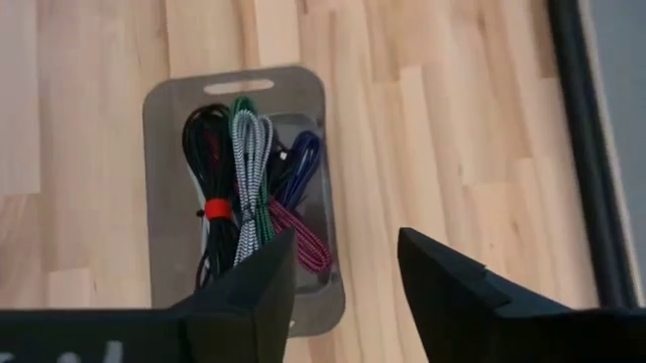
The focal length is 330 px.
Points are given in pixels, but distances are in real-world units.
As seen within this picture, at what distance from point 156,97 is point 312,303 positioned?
229 millimetres

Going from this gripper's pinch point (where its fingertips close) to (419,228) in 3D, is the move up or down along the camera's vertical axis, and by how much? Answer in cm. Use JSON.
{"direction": "down", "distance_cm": 2.5}

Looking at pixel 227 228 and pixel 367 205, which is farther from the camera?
pixel 367 205

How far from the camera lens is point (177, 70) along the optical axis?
337mm

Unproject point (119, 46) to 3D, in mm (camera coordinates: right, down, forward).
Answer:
(-210, -143, 341)

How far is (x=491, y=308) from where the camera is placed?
2.36 inches

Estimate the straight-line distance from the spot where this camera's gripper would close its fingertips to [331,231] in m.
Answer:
0.205

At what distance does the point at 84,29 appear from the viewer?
34.4 cm

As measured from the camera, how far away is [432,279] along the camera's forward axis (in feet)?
0.269

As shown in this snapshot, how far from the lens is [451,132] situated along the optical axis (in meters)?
0.322

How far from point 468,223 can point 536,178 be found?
0.080 m

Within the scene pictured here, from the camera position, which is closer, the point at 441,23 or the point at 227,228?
the point at 227,228

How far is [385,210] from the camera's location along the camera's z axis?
1.040ft

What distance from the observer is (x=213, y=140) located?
28.1 centimetres

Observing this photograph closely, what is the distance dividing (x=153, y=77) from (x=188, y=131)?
3.76 inches

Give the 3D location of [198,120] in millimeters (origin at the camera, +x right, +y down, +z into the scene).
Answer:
(-108, -56, 290)

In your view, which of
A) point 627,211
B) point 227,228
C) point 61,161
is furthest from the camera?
point 61,161

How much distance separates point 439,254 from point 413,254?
10 mm

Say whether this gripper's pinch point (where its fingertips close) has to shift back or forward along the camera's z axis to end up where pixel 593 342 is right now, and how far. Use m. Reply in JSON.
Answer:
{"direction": "back", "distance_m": 0.069}

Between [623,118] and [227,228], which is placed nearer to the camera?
[227,228]

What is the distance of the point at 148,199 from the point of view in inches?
12.76

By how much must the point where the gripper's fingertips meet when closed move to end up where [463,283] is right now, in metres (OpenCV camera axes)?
(0.020, 0.003, -0.040)

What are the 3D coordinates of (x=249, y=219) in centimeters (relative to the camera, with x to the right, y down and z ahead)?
(-5.3, 2.7, 25.0)

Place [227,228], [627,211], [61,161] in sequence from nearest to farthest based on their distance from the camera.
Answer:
[227,228], [627,211], [61,161]

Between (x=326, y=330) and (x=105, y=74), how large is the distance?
342mm

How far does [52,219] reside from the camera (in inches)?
12.79

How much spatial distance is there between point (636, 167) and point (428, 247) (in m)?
0.351
